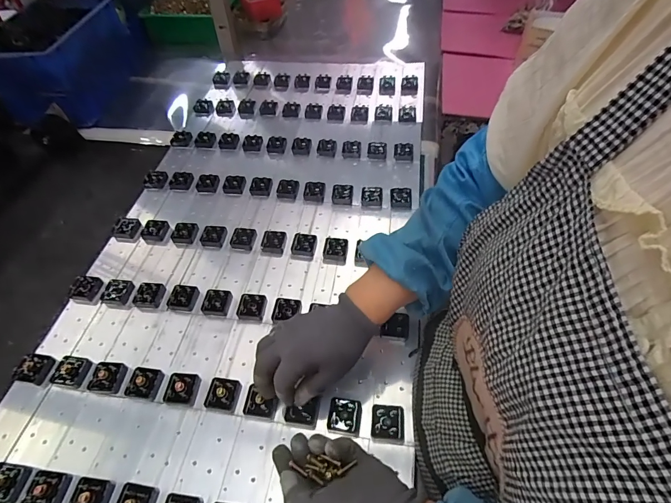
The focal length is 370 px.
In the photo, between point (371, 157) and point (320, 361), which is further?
point (371, 157)

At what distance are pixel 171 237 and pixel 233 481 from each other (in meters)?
0.38

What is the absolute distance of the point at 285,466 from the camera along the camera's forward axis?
14.46 inches

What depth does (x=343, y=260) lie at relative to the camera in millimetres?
574

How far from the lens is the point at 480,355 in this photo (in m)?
0.25

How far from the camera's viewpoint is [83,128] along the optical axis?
868 millimetres

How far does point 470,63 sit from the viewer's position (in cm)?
100.8

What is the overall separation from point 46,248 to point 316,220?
488 mm

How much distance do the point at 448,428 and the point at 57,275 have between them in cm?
64.6

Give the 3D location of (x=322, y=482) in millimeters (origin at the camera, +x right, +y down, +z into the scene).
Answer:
(-12, 218, 353)

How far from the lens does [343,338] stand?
392mm

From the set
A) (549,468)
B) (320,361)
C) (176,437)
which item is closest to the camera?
(549,468)

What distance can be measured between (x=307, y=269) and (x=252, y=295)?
0.09 metres

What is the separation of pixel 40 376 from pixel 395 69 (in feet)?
2.99

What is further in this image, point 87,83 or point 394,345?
point 87,83

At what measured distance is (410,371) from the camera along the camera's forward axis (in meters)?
0.46

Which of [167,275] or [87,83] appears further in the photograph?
[87,83]

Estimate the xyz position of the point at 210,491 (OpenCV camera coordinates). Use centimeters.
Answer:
(-13.3, 25.6, 39.8)

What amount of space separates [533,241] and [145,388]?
1.490 ft

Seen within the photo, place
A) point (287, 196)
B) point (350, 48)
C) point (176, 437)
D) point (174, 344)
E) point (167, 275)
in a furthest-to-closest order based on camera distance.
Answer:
point (350, 48) > point (287, 196) > point (167, 275) > point (174, 344) > point (176, 437)

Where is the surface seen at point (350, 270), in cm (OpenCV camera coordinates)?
(2.3, 2.8, 56.5)

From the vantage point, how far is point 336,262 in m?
0.58

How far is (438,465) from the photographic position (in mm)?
332
